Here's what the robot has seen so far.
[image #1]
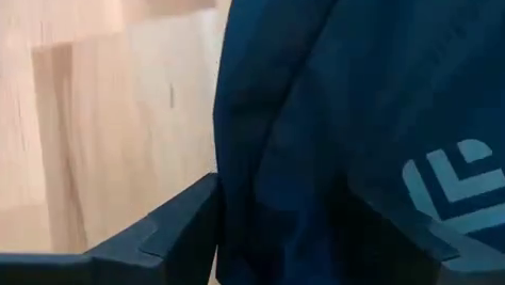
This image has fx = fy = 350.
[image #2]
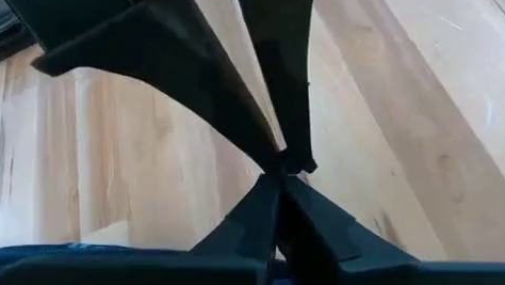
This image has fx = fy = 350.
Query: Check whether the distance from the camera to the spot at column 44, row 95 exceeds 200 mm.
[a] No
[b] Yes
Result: b
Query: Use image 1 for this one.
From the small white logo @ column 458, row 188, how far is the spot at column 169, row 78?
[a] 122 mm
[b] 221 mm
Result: a
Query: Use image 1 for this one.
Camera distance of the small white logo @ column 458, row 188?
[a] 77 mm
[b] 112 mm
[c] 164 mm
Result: b
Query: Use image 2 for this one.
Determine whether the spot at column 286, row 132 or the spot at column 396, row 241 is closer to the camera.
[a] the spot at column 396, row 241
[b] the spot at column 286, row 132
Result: b
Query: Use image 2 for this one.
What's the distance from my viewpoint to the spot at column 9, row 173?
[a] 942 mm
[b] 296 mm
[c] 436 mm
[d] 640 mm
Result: b
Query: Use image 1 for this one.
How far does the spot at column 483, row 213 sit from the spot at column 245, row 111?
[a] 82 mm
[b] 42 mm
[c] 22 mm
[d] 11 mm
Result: a
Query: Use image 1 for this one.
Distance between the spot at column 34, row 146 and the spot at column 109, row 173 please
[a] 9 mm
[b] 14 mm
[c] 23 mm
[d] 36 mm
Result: d
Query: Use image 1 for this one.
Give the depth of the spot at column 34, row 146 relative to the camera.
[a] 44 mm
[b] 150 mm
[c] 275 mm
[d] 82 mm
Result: b
